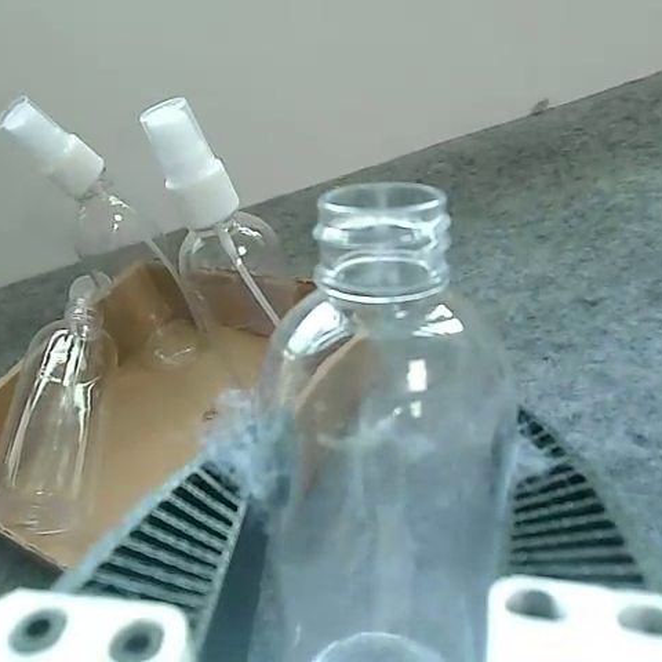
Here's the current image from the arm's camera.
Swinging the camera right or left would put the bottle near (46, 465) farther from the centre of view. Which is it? right
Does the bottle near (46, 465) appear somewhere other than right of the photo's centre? yes
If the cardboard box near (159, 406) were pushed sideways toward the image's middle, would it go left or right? right
